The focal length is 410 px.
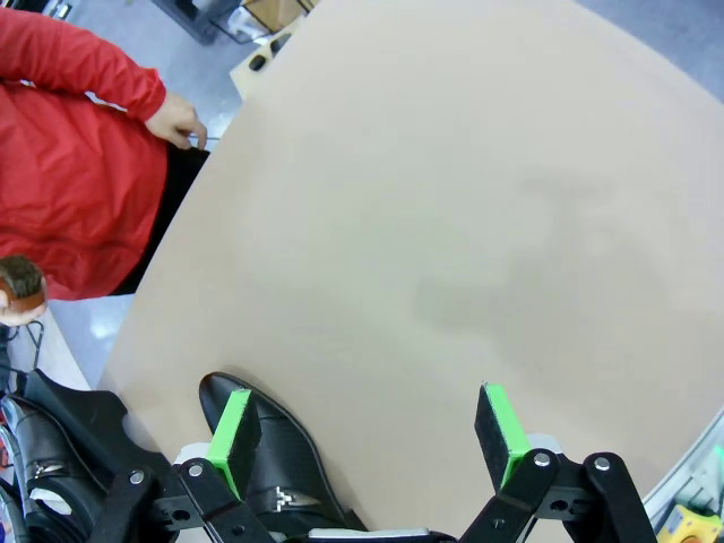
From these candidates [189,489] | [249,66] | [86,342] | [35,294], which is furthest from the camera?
[86,342]

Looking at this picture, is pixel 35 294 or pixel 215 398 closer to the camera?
pixel 215 398

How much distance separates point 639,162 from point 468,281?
192 mm

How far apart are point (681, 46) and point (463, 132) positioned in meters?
1.344

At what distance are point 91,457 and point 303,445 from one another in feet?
0.994

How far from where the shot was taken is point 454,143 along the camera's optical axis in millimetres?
356

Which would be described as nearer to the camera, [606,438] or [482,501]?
[606,438]

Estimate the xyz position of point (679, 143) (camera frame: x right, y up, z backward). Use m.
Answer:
(0.286, 0.123, -0.278)

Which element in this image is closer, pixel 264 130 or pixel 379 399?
pixel 379 399

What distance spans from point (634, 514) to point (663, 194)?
326 mm

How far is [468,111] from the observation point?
35.1cm

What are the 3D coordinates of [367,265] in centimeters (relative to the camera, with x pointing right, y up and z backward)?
(0.4, 1.3, -38.4)

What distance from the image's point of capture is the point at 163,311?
0.480 m

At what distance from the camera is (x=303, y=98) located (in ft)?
1.354

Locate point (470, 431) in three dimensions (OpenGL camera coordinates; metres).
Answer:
(0.097, -0.137, -0.346)

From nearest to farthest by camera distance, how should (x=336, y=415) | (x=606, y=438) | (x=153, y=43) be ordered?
(x=606, y=438)
(x=336, y=415)
(x=153, y=43)

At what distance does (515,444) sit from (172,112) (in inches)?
26.79

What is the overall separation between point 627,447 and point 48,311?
292.5cm

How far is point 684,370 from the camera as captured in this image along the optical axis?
0.276 meters

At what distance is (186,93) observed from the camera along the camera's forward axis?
1.663m

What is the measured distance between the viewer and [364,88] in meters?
0.387

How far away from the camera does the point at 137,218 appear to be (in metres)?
0.629

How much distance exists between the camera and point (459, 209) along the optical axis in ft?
1.161
